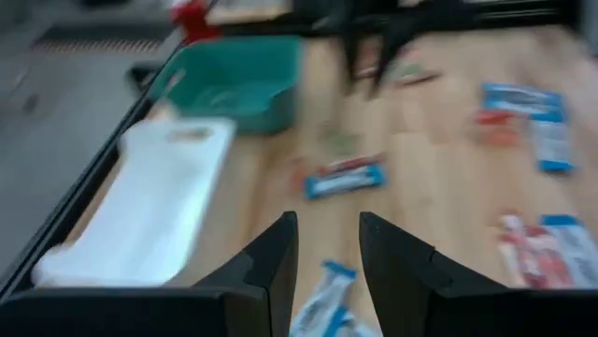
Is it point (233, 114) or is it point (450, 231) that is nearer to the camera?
point (450, 231)

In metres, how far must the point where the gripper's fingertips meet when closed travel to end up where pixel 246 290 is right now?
0.06

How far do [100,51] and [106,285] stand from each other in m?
3.16

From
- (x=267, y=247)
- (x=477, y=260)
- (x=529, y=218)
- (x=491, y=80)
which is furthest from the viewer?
(x=491, y=80)

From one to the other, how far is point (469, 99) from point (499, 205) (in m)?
0.19

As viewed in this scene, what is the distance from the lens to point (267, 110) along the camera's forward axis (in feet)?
1.31

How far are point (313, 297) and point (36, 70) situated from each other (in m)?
3.40

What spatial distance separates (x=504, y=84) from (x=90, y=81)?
279.5 cm

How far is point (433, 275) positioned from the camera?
0.06 meters

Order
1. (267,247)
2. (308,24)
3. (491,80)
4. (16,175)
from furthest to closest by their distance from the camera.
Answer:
1. (16,175)
2. (308,24)
3. (491,80)
4. (267,247)

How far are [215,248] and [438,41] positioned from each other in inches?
20.67

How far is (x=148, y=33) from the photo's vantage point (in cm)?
277.6

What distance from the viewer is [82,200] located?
397 millimetres

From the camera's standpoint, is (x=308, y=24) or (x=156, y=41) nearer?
(x=308, y=24)

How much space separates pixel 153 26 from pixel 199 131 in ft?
10.21

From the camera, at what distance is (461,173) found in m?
0.36

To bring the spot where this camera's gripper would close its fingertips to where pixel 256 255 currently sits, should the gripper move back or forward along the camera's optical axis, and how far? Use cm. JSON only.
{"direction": "back", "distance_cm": 3.8}

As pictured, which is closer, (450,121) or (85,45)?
(450,121)

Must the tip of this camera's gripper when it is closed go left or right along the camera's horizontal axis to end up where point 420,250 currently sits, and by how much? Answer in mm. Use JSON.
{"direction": "right", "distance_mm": 19}

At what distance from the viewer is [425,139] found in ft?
1.32

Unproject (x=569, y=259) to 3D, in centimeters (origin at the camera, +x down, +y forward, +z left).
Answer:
(8.2, 27.6, -24.7)

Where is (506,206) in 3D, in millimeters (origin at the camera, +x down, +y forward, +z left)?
(38, 328, -224)

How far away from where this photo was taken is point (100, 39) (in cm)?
283.2

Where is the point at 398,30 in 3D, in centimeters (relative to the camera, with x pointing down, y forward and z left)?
(-12.7, 27.2, -8.8)

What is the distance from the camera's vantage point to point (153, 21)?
293.0cm

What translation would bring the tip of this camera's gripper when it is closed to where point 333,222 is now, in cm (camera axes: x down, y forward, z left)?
(3.9, 23.4, -2.6)

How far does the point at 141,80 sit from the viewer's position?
56.8cm
